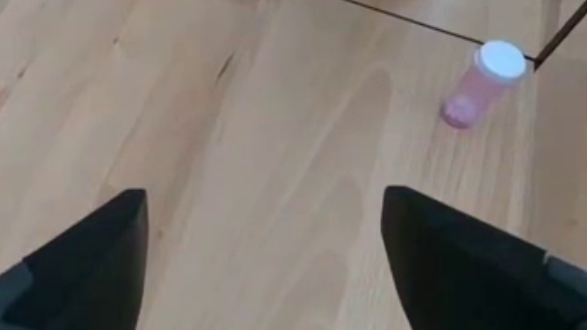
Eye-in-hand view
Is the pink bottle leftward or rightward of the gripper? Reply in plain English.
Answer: I'm going with right.
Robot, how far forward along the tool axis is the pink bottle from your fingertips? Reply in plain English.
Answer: Estimated 8.4 in.
